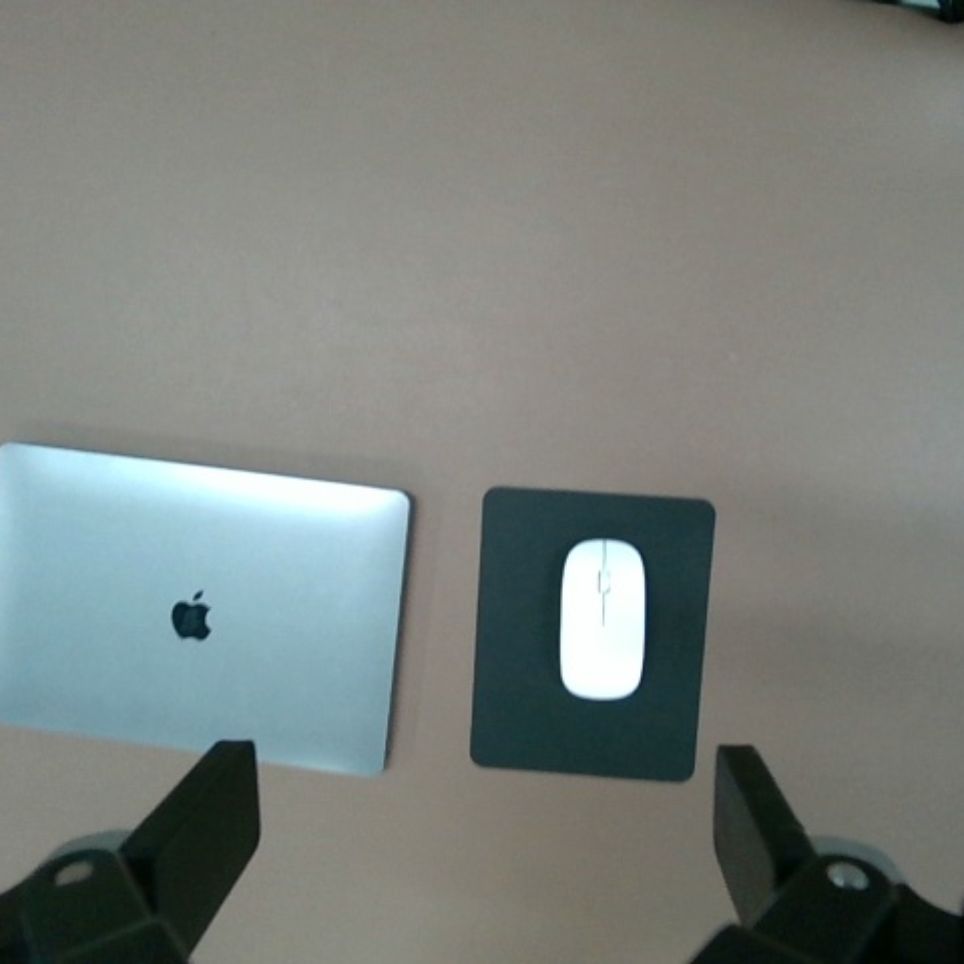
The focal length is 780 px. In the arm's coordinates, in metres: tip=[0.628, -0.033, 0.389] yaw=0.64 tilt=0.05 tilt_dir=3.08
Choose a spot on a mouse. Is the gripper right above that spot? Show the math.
Mouse: at (601, 591)
Where the gripper would land: (542, 546)
Offset right in the image ≈ 0.041 m
Offset up in the image ≈ -0.029 m
Image right, in the arm's axes = (cos(yaw), sin(yaw)) = (cos(0.64), sin(0.64)) = (0.802, 0.597)
Image up, in the arm's axes = (-sin(yaw), cos(yaw)) = (-0.597, 0.802)
Move = offset right × image right + offset up × image up = 0.041 × (0.802, 0.597) + (-0.029) × (-0.597, 0.802) = (0.050, 0.001) m
Goal = tip + move = (0.628, -0.033) + (0.050, 0.001) = (0.678, -0.032) m
Distance to move = √(0.050² + 0.001²) = 0.050 m
Lined up (within 0.02 m)? 0.050 ≥ 0.02, so no
